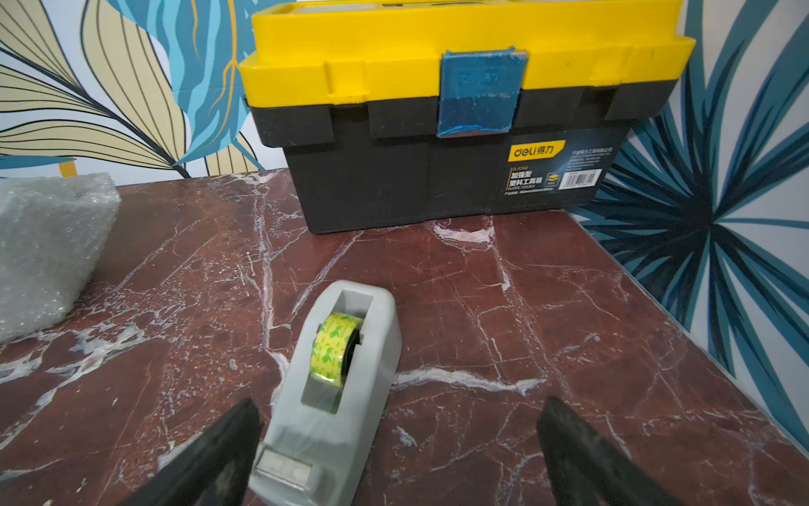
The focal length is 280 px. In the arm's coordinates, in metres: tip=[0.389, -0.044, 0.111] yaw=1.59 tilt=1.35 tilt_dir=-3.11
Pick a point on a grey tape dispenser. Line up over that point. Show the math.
Grey tape dispenser: pixel (332, 373)
Where the gripper would land: (403, 493)
Offset right in the picture ≈ -0.037 m
Offset up in the picture ≈ 0.037 m
Picture right, in the arm's axes = (cos(yaw), sin(yaw)) = (cos(1.59), sin(1.59)) = (-0.019, 1.000)
Picture up, in the arm's axes = (-sin(yaw), cos(yaw)) = (-1.000, -0.019)
Move = offset right × picture right + offset up × picture up = -0.037 × (-0.019, 1.000) + 0.037 × (-1.000, -0.019) = (-0.036, -0.038) m
Goal = tip + move = (0.389, -0.044) + (-0.036, -0.038) = (0.353, -0.082) m
Length of the move = √((-0.036)² + (-0.038)²) = 0.052 m
Lined up to begin with (within 0.02 m)? 0.052 ≥ 0.02, so no
